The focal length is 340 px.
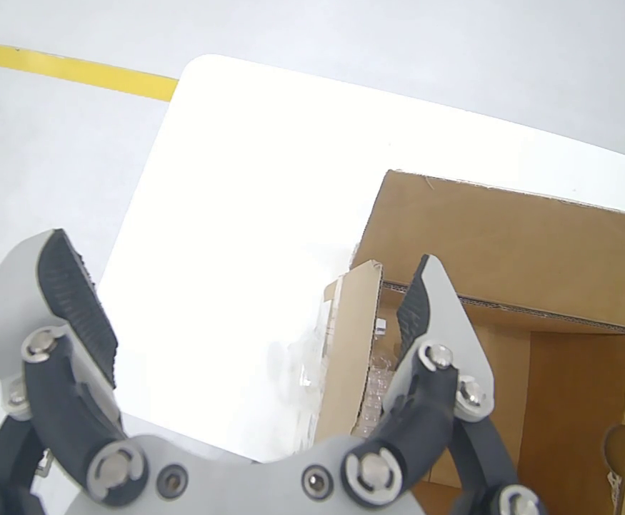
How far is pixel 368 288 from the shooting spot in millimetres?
251

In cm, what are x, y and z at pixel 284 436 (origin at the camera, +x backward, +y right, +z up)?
(-47.1, -3.8, -24.5)

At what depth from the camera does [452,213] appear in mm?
300

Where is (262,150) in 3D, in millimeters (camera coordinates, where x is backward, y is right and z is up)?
(-540, -79, 173)

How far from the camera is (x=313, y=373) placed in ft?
1.588

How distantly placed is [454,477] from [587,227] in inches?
14.51

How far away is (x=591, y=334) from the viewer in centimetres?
43.5

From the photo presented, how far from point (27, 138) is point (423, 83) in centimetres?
74.6

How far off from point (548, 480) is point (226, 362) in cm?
42.4

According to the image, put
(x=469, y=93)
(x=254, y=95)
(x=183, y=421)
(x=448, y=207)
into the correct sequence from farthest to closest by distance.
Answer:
(x=469, y=93) > (x=254, y=95) > (x=183, y=421) > (x=448, y=207)

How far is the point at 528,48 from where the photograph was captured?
0.742 m

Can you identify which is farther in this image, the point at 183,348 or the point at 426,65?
the point at 426,65

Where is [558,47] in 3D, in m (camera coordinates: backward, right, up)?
(-0.756, 0.518, 0.442)

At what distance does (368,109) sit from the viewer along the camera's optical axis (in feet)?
1.881

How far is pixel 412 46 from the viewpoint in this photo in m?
0.698

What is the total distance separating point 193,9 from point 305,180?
1.524ft

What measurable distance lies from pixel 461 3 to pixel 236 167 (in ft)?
2.083

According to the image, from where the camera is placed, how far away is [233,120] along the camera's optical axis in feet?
1.778

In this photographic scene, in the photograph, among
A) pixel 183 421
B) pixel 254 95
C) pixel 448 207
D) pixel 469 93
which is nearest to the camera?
pixel 448 207

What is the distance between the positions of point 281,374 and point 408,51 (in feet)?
2.150

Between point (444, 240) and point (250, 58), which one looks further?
point (250, 58)

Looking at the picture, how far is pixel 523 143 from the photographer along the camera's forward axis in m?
0.591

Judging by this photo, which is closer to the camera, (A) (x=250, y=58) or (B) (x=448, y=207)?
(B) (x=448, y=207)
